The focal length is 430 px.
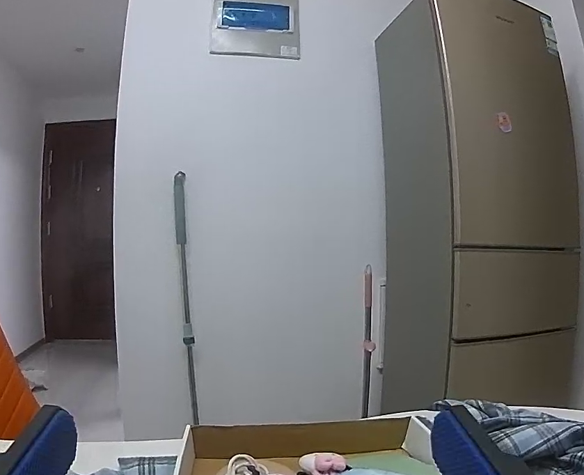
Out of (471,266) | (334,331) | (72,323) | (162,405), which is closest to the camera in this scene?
(471,266)

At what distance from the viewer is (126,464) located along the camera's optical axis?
35.7cm

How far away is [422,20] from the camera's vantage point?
3.808 ft

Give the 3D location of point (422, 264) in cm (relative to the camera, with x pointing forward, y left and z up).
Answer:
(126.4, -39.8, -7.6)

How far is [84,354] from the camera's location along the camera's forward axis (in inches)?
130.43

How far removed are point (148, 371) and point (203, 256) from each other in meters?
0.439

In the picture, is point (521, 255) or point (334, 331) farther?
point (334, 331)

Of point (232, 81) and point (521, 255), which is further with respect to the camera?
point (232, 81)

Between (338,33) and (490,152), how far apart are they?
80.1 cm

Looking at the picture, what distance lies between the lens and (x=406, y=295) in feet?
4.493

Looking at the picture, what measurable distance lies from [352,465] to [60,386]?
9.149 feet

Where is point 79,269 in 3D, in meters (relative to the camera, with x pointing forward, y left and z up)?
(3.663, 1.988, -0.272)

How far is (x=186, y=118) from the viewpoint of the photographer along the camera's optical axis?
140.6cm

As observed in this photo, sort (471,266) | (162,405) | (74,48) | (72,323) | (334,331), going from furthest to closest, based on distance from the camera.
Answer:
(72,323) → (74,48) → (334,331) → (162,405) → (471,266)

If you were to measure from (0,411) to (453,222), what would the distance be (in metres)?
1.190

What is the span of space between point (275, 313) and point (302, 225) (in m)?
0.319

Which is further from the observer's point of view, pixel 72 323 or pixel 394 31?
pixel 72 323

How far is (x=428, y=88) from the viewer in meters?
1.178

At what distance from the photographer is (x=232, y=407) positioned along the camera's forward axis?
1.409 meters

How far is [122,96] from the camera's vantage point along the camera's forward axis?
1355 millimetres

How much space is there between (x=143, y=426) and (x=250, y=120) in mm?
1144

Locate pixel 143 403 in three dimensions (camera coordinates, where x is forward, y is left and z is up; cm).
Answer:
(134.0, 51.4, -57.2)

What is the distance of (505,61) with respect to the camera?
3.633 ft
